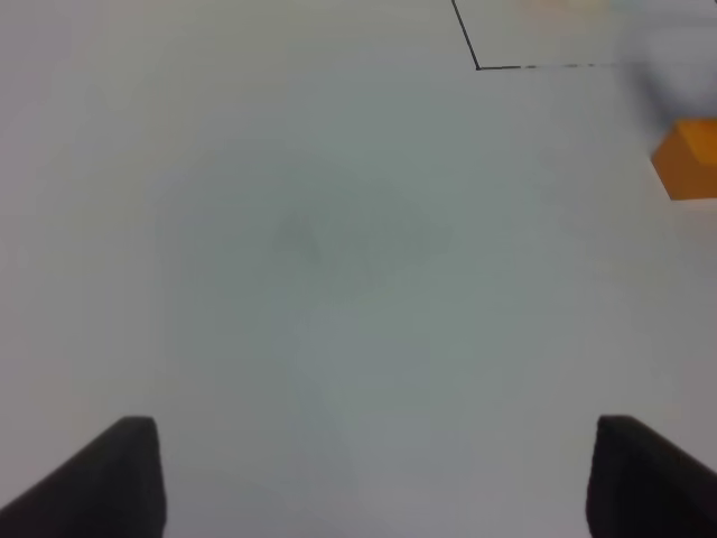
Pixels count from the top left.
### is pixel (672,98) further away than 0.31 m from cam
yep

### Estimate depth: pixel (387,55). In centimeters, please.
51.4 cm

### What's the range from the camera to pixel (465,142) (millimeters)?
465 mm

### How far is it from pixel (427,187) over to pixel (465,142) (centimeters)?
5.3 cm

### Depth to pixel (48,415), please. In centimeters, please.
32.3 cm

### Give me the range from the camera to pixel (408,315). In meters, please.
0.376 m

